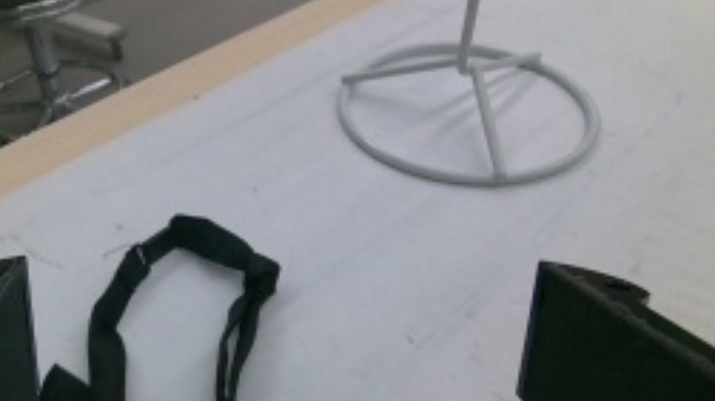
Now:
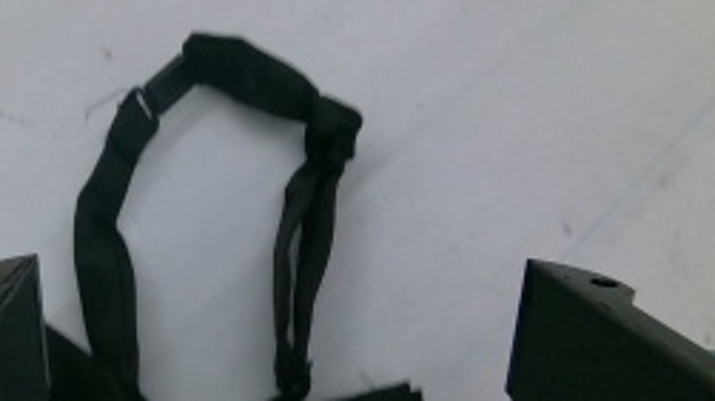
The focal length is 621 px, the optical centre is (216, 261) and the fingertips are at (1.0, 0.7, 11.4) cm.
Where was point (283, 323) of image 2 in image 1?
[222, 384]
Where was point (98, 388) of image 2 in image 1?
out of view
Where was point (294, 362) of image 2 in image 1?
out of view
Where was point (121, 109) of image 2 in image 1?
[126, 256]
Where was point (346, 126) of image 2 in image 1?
[270, 271]
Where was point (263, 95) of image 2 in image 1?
[219, 253]
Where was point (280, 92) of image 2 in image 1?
[229, 251]
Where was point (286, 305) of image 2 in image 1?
[224, 374]
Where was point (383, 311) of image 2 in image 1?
[288, 384]
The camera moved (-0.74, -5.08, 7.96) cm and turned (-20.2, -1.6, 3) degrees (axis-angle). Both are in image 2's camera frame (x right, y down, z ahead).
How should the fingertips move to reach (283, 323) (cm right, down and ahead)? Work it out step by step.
In image 1: (222, 384)
Lens distortion: small
With the camera's turn undone = (222, 384) rotated by (20.2, 1.6, -3) degrees = (240, 162)
Parallax in y = 162 - 323 = -161 px
Pixels from centre = 162 - 261 = -99 px
Depth = (focal length * move down - pixels from centre * move ahead) / parallax = (621 * (-5.08) - (-99) * 7.96) / (-161) = (-3154.68 - (-788.04)) / (-161) = -2366.64 / (-161) = 14.7 cm
Right of the camera = (x - centre x) * depth / focal length = (283 - 216) * 14.7 / 621 = 1.6 cm
Down from the camera = (y - centre y) * depth / focal length = (323 - 261) * 14.7 / 621 = 1.5 cm
Offset = (right, down, depth) - fingertips = (1.6, 1.5, 14.7) - (1.0, 0.7, 11.4) = (0.6, 0.8, 3.3) cm
Would closing now pinch that exact spot? no
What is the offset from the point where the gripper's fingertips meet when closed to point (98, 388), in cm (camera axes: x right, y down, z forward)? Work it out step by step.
In image 1: out of view, so can't triangulate
Depth ≈ 13.6 cm
Right of the camera = (x - centre x) * depth / focal length = (98 - 216) * 13.6 / 621 = -2.6 cm
Down from the camera = (y - centre y) * depth / focal length = (388 - 261) * 13.6 / 621 = 2.8 cm
Offset = (right, down, depth) - fingertips = (-2.6, 2.8, 13.6) - (1.0, 0.7, 11.4) = (-3.6, 2.1, 2.2) cm
Would closing now pinch that exact spot? no
